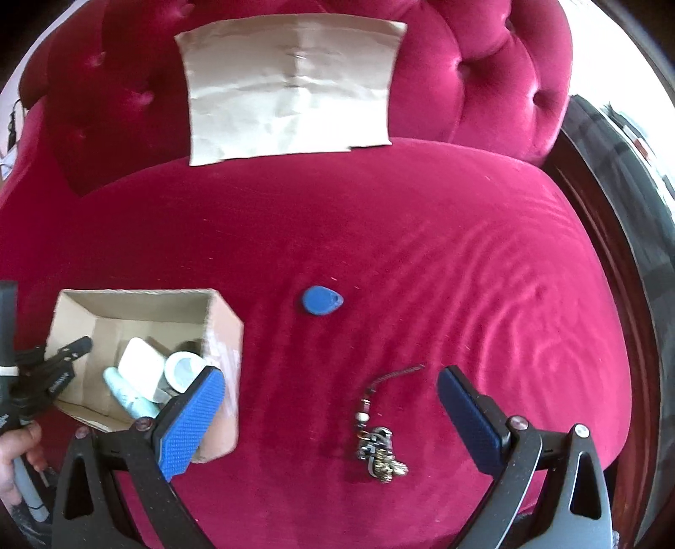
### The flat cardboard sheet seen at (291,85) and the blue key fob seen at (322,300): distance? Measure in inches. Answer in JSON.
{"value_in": 12.6}

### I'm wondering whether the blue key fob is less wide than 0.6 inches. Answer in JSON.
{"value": false}

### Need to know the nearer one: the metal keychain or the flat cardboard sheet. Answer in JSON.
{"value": "metal keychain"}

